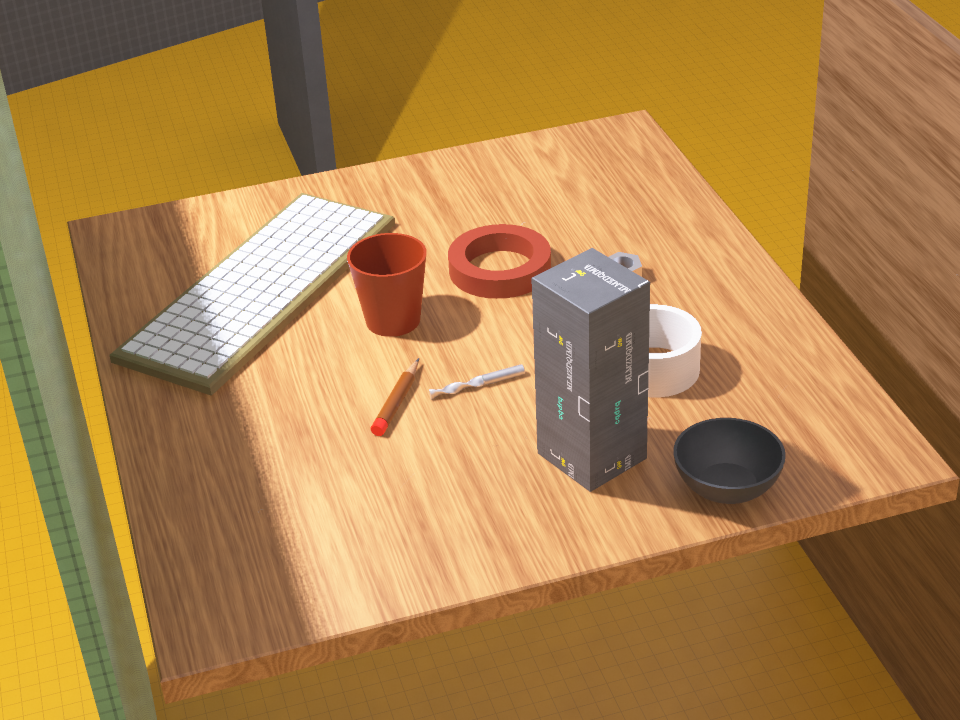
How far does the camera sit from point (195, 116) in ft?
12.541

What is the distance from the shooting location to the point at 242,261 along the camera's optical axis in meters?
1.823

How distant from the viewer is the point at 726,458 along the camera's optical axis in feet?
5.005

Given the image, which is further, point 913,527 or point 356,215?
point 913,527

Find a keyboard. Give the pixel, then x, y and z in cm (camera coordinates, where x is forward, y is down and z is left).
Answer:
(250, 294), at (176.5, -7.1, 24.8)

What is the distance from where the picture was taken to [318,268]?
5.905 feet

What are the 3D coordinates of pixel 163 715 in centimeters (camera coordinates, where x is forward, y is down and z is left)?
(235.2, 51.2, 45.6)

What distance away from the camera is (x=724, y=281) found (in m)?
1.773

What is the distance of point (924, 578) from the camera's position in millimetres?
2175

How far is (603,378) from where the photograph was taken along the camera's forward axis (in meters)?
1.440

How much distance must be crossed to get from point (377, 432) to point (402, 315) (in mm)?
167

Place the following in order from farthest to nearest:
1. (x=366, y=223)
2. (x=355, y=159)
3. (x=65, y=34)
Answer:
(x=65, y=34) > (x=355, y=159) > (x=366, y=223)

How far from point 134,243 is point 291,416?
0.396m

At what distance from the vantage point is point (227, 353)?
66.13 inches

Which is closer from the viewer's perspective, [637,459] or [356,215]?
[637,459]

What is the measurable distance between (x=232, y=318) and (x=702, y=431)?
0.527m

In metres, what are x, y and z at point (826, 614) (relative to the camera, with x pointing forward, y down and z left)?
(2.451, 0.382, -0.520)

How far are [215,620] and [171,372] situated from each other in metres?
0.350

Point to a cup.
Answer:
[391,293]
